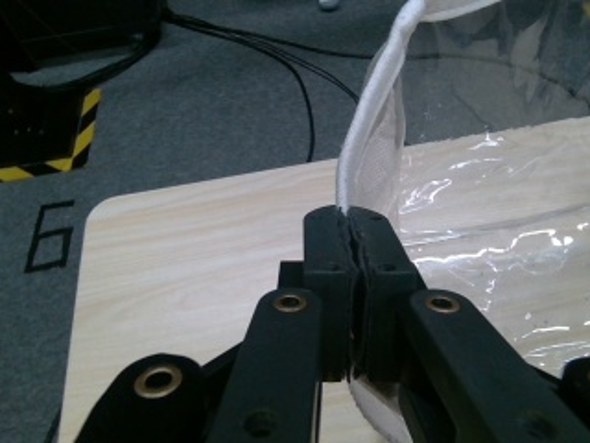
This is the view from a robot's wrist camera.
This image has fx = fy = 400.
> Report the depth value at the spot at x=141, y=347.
0.299 m
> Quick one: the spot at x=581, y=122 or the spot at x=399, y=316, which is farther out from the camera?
The spot at x=581, y=122
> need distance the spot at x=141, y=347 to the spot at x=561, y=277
0.319 m
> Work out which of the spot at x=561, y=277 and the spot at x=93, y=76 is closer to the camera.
The spot at x=561, y=277
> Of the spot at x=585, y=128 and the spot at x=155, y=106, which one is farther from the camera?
The spot at x=155, y=106
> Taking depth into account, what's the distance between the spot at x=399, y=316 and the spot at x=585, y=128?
0.388 m
